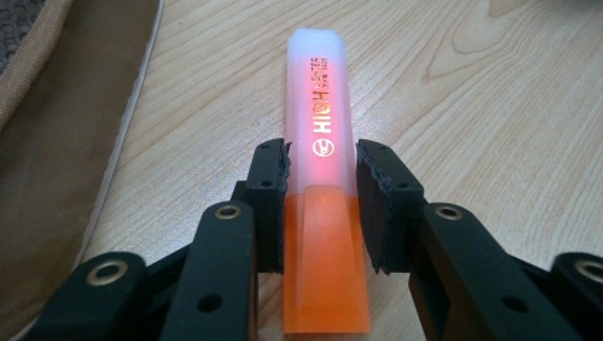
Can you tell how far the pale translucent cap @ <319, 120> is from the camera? 3.9 in
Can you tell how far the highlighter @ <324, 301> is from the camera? 3.0 in
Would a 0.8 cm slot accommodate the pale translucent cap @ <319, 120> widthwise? no
